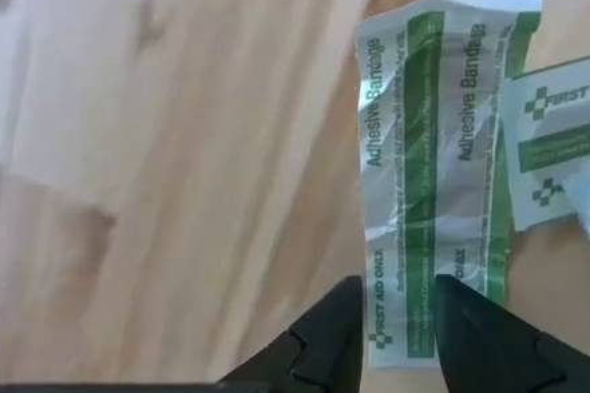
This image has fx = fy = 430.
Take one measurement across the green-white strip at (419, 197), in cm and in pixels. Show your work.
Physical size ≈ 7.6 cm
Edges: (415, 357), (425, 14)
Apparent size = √((425 - 415)² + (357 - 14)²) = 343 px
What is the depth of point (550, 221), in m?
0.10
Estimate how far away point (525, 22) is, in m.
0.09
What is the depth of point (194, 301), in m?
0.11
